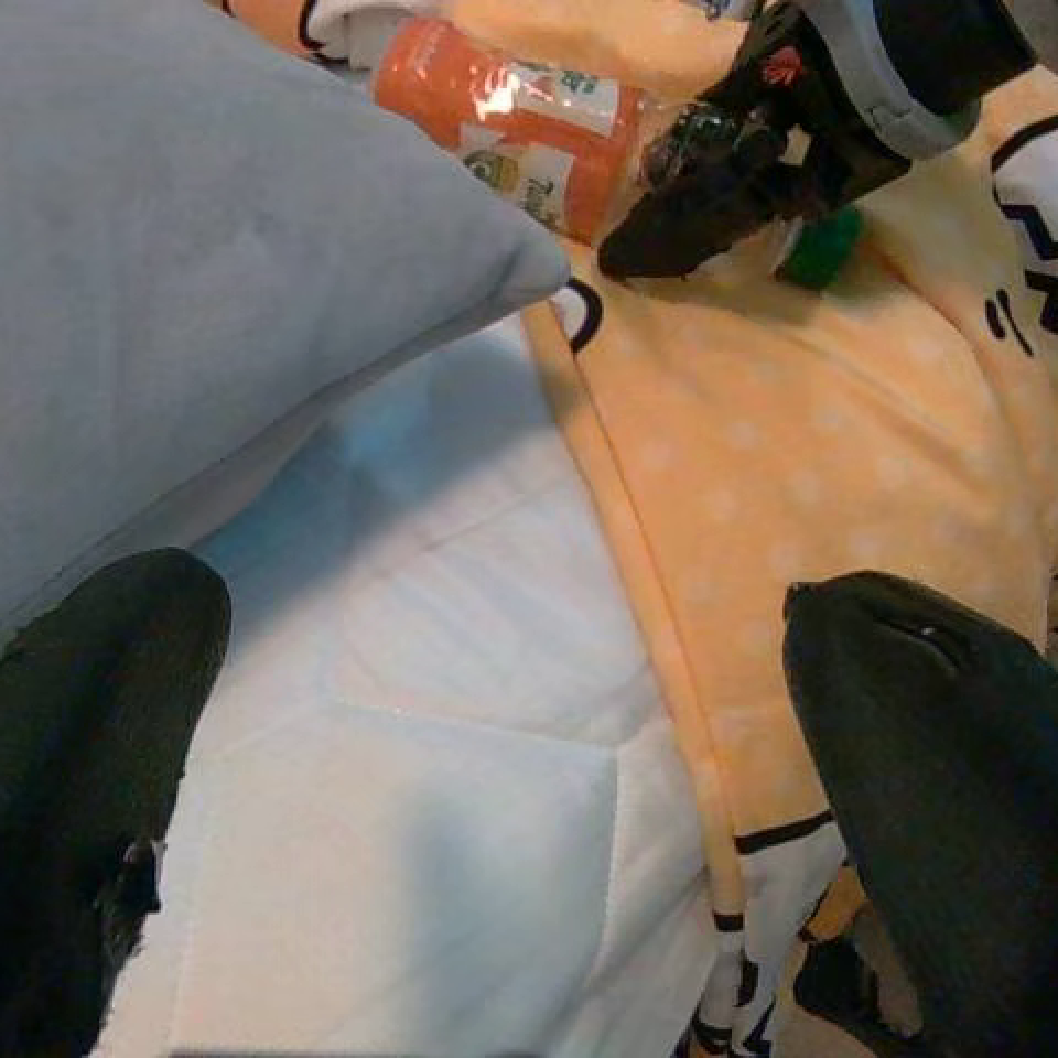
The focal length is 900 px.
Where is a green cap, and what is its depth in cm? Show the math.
Position in the image: (823, 245)
Edge pixels: (798, 232), (848, 260)
Span in pixels = √((848 − 798)² + (260 − 232)²) = 57 px
Physical span ≈ 2.1 cm
Distance = focal length × physical span ÷ span in pixels = 900 × 2.1 ÷ 57 = 33.2 cm
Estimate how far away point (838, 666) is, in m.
0.092
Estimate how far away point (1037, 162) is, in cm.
33.4
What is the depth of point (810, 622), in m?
0.098
